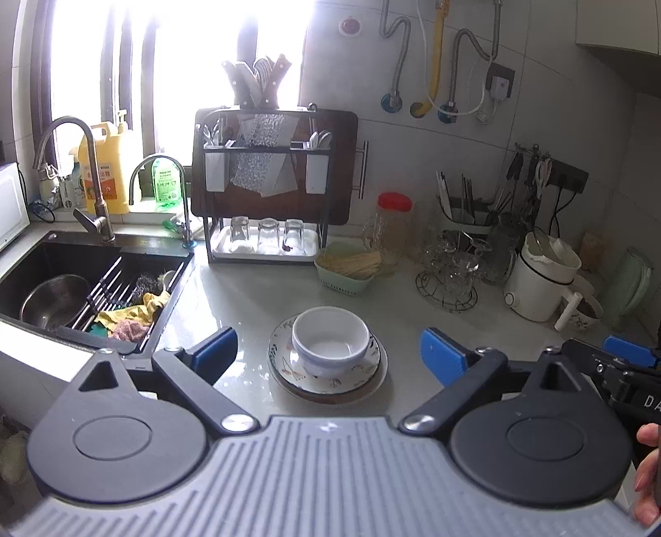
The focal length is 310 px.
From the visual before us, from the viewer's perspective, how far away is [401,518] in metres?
0.035

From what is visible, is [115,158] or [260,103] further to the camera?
[115,158]

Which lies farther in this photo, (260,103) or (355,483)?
(260,103)

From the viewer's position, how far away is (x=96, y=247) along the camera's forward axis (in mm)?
755

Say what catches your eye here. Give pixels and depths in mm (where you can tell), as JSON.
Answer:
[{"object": "white kettle", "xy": [541, 281], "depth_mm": 616}, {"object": "green basket", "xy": [347, 273], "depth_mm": 689}, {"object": "wire glass stand", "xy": [448, 285]}, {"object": "black sink", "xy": [79, 285], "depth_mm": 780}, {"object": "patterned plate", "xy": [331, 383], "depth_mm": 451}, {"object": "red-lidded jar", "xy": [391, 231], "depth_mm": 761}]

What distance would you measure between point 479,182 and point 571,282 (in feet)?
1.329

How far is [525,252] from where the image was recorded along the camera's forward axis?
2.165 ft

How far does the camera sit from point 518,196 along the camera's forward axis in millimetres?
800

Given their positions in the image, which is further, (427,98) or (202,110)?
(427,98)

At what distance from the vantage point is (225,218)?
803 mm

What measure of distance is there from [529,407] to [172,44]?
1083 millimetres

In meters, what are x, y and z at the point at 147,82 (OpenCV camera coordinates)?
(-0.586, -0.569, 0.744)

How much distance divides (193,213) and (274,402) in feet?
1.842

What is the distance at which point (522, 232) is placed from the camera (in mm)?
768

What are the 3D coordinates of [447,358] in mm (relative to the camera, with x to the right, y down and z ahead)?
(45, 38, 109)

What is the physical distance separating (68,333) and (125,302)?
0.766 feet

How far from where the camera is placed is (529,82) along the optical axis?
0.664 meters

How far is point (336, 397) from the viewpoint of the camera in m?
0.435
